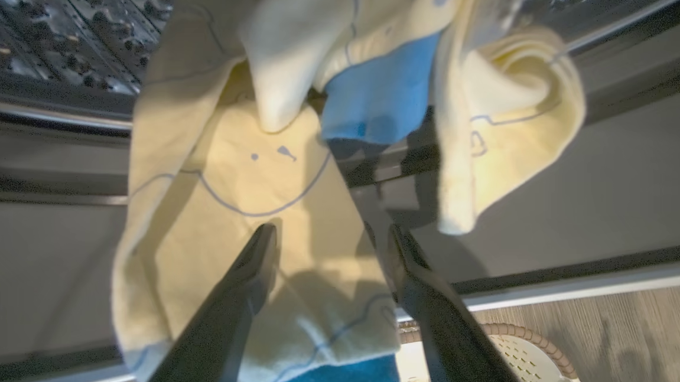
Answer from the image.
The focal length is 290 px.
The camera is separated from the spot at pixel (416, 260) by 2.7 in.
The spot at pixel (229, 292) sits 2.3 in from the camera.
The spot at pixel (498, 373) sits 1.7 in from the camera.
